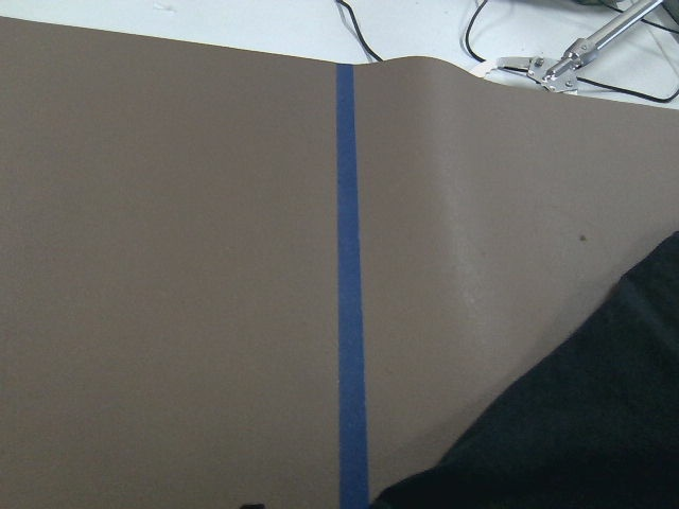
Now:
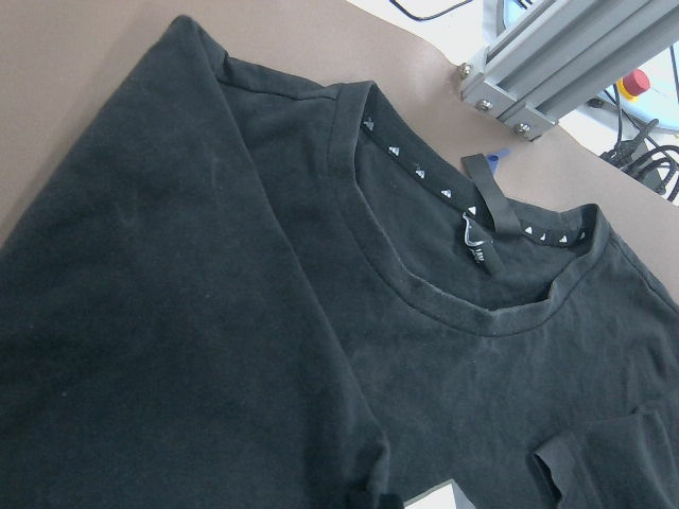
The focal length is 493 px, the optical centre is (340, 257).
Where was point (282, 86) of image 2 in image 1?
out of view
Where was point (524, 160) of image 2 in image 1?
out of view
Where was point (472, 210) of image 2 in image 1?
out of view
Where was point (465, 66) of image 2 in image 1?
out of view
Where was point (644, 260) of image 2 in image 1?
out of view
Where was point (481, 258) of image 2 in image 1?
out of view
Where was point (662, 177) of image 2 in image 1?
out of view
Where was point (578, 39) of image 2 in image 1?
out of view
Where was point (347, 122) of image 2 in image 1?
out of view
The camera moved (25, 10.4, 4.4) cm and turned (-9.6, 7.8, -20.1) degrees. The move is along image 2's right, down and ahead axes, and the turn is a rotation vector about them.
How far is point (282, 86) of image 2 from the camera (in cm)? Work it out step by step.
In image 1: out of view, so can't triangulate
Depth ≈ 26.9 cm
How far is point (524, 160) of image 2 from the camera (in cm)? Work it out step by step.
In image 1: out of view, so can't triangulate
Depth ≈ 33.6 cm
